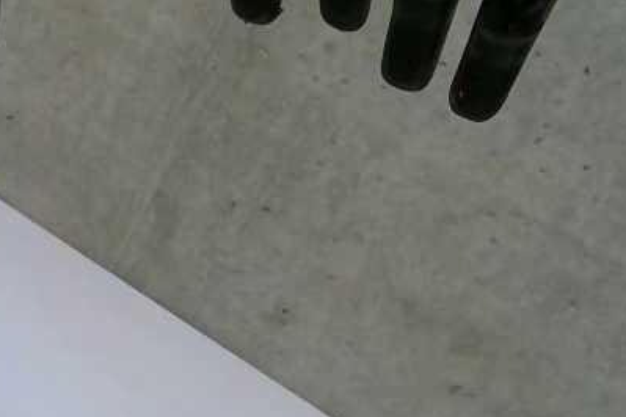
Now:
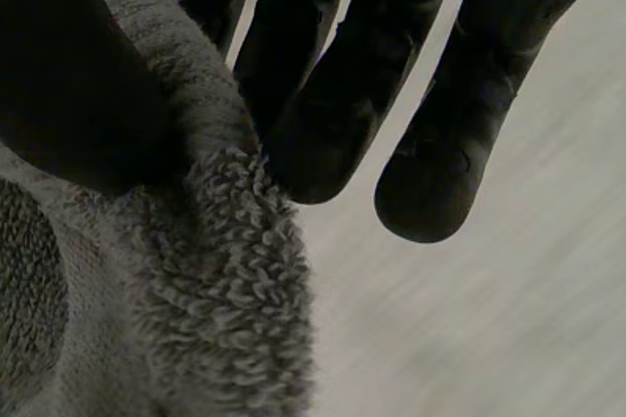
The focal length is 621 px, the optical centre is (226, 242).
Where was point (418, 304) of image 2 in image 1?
[456, 286]
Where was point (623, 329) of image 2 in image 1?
out of view
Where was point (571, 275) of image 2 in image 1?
[579, 232]
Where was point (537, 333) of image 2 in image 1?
[562, 286]
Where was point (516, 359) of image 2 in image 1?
[550, 313]
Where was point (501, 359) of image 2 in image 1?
[537, 316]
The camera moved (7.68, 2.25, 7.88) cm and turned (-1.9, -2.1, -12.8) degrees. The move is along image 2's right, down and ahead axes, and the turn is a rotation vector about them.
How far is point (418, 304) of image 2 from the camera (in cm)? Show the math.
Match in image 1: (456, 286)
Lens distortion: small
Corrected for the turn = (456, 286) rotated by (1.9, 2.1, 12.8) degrees = (468, 319)
Disparity in x = 468 - 418 = 50 px
Pixels from centre = 468 - 226 = 242 px
Depth = (focal length · move right - pixels from centre · move ahead) / disparity = (621 · 7.68 - 242 · 7.88) / 50 = (4769.28 - 1906.96) / 50 = 2862.32 / 50 = 57.2 cm
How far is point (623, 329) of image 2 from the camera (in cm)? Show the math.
Match in image 1: out of view, so can't triangulate
Depth ≈ 50.6 cm
